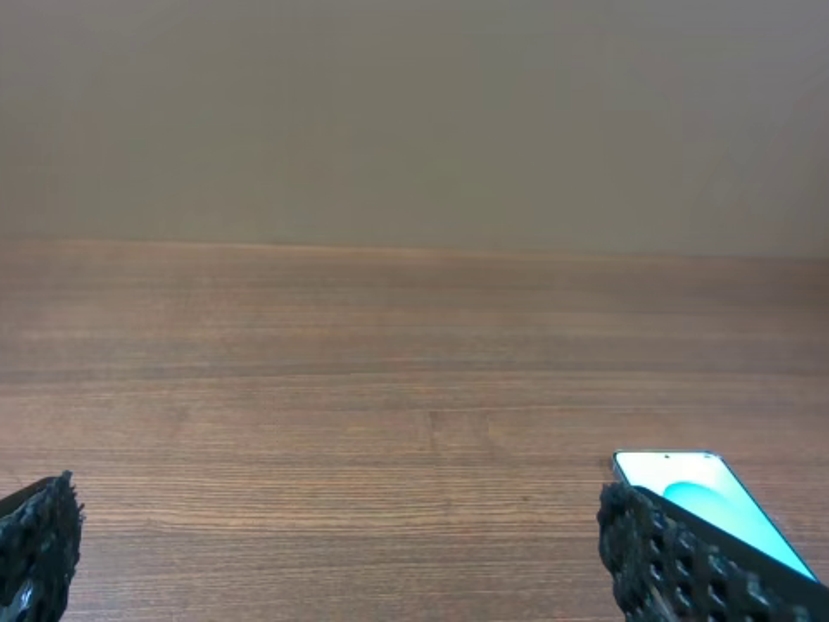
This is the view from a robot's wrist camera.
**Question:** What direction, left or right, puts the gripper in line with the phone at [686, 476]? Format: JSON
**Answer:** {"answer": "right"}

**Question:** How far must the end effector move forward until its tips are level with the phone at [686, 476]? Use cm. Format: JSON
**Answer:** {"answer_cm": 18.6}

